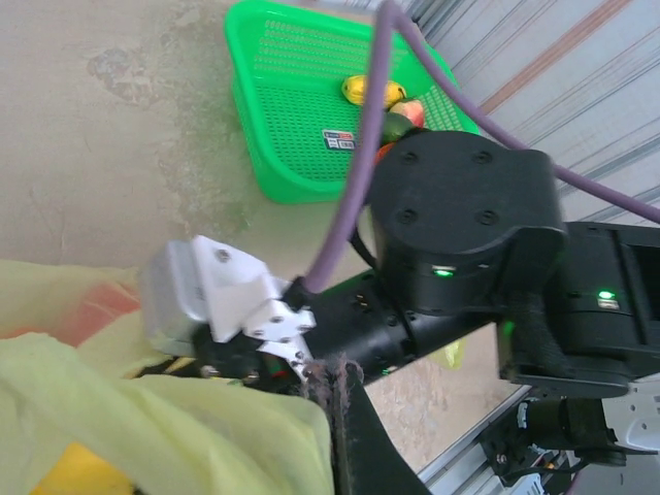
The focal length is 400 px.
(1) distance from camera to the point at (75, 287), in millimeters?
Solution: 329 millimeters
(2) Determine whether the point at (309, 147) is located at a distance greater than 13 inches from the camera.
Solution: yes
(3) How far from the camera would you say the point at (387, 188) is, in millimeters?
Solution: 148 millimeters
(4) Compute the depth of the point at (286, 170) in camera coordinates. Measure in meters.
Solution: 0.402 meters
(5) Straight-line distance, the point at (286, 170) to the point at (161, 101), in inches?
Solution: 7.8 inches
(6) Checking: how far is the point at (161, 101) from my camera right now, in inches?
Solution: 18.7 inches
